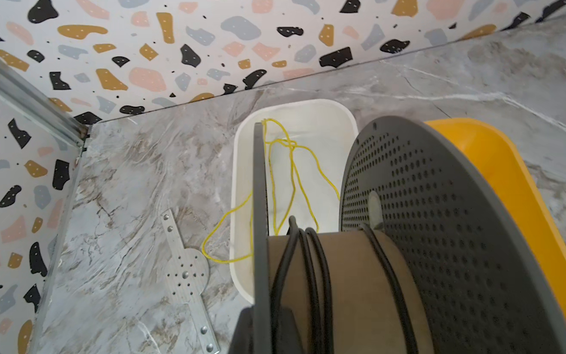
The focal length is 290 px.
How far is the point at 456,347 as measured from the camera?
9.7 cm

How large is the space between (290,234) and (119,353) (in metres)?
0.368

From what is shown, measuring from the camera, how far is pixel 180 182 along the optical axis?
1.504ft

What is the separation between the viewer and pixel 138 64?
46.2cm

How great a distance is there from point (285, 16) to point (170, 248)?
0.361 meters

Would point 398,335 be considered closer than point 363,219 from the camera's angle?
Yes

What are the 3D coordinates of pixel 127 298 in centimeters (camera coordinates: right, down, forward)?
(-21.6, 15.6, 39.7)

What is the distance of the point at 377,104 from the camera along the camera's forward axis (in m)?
0.454

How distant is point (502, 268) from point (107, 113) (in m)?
0.635

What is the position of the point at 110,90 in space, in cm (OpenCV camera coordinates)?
(-31.2, -14.6, 50.0)

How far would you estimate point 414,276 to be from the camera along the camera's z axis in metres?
0.120

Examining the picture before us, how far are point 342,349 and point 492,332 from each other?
0.048 metres

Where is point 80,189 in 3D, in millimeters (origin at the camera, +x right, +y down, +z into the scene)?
(-355, 20, 488)

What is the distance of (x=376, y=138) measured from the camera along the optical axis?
0.146 metres

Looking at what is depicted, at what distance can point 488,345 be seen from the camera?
0.084m

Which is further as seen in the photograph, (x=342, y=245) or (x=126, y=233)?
(x=126, y=233)

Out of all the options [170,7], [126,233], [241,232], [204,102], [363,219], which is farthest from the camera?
[204,102]

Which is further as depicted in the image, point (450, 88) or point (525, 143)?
point (450, 88)

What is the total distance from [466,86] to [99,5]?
538mm

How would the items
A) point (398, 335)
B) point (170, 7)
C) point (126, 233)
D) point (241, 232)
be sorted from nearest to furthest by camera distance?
1. point (398, 335)
2. point (241, 232)
3. point (170, 7)
4. point (126, 233)

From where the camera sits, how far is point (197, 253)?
40.0cm

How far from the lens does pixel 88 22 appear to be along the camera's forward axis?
0.392 meters

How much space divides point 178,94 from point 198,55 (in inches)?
3.88
